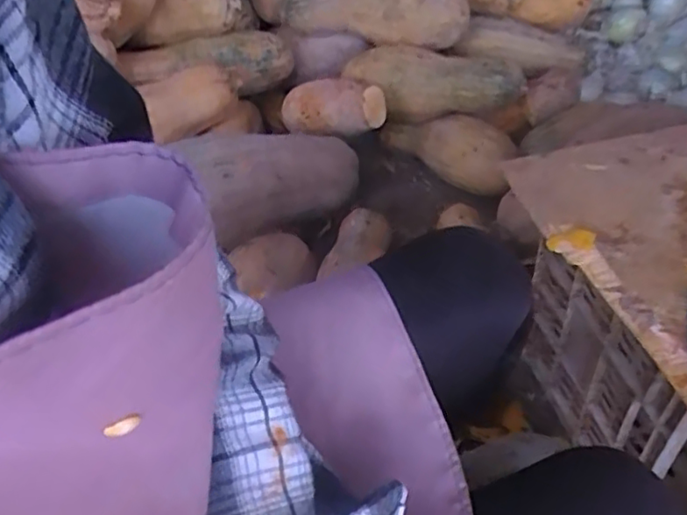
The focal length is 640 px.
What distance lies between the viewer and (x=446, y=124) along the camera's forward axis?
3.618ft

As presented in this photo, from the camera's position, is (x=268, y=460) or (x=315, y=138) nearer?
(x=268, y=460)

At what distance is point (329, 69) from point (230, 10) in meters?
0.21

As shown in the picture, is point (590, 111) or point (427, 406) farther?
point (590, 111)

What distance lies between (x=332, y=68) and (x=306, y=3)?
0.13 meters

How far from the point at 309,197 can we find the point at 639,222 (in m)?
0.60

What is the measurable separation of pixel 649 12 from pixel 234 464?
51.15 inches

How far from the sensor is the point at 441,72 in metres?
1.10

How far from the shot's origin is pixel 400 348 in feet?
1.40

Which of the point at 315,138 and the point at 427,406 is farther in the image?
the point at 315,138

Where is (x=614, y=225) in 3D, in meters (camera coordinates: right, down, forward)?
(0.246, -0.029, 0.574)

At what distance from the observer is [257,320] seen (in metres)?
0.33

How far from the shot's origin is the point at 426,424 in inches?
16.28

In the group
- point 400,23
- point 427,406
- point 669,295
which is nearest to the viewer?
point 427,406

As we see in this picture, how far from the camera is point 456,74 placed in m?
1.08

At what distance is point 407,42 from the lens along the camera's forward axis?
1116mm

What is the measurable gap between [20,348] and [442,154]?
1.04 metres

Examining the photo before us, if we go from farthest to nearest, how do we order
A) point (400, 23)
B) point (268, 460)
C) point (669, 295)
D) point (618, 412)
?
point (400, 23) → point (618, 412) → point (669, 295) → point (268, 460)

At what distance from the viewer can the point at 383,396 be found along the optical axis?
423mm

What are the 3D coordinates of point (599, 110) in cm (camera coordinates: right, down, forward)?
(44.8, -25.6, 110.8)

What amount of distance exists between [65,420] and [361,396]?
0.902ft

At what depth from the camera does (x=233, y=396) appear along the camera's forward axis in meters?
0.30

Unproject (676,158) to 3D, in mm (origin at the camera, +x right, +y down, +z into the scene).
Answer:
(331, -99, 629)
